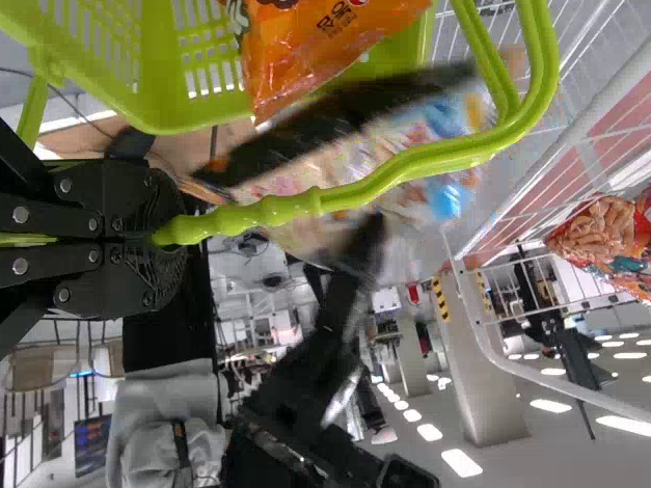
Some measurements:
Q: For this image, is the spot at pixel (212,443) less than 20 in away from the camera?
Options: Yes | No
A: No
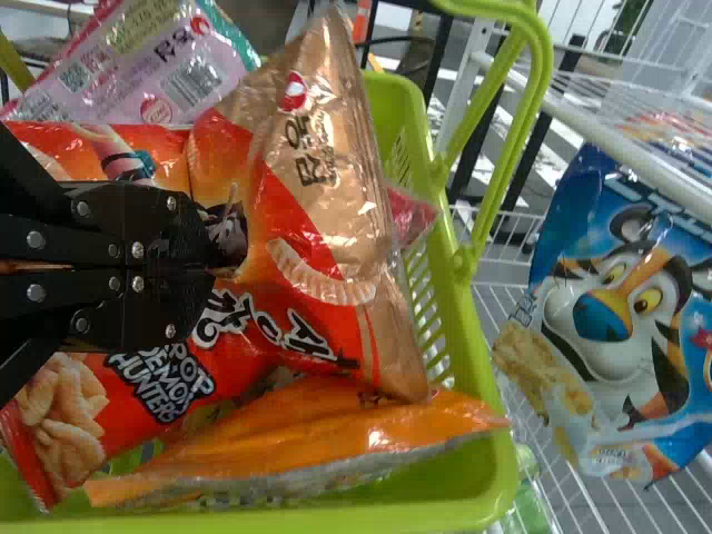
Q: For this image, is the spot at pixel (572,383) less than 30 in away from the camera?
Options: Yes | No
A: Yes
